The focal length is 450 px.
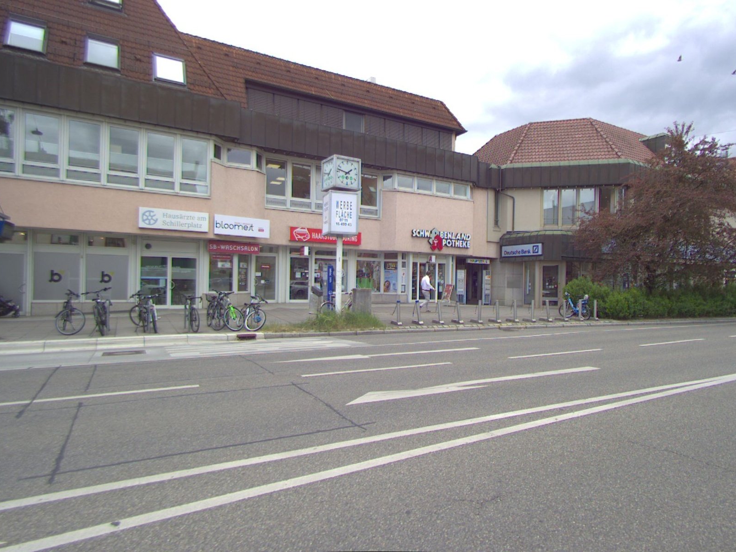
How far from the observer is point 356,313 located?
14.5m

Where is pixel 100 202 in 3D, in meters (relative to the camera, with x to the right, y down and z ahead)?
(-9.81, -2.60, 16.98)

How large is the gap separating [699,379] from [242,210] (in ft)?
57.3

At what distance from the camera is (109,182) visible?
56.7ft

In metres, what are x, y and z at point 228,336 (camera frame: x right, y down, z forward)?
(-3.76, 1.57, 12.33)

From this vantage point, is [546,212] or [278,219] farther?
[546,212]

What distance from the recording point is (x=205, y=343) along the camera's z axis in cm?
1105

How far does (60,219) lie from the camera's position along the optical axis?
16.4m

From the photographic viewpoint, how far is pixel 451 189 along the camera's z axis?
25.7m

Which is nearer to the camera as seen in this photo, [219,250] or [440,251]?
[219,250]

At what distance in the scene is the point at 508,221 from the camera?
27580mm

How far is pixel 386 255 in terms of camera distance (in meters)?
29.0

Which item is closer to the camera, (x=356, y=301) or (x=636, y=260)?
(x=356, y=301)

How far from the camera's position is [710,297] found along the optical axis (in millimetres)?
21809

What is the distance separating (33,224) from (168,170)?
489 cm

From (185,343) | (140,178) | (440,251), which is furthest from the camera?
(440,251)

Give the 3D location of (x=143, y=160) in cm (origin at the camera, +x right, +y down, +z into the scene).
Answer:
(-869, -430, 1786)

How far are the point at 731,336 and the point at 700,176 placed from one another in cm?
908

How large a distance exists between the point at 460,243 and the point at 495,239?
3.81 meters

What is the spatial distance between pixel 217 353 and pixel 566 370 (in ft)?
21.1

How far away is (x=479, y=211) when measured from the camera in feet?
90.3

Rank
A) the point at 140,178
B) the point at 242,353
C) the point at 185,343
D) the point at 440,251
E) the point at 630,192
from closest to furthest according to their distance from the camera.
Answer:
the point at 242,353, the point at 185,343, the point at 140,178, the point at 630,192, the point at 440,251

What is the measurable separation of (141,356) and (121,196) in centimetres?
1072
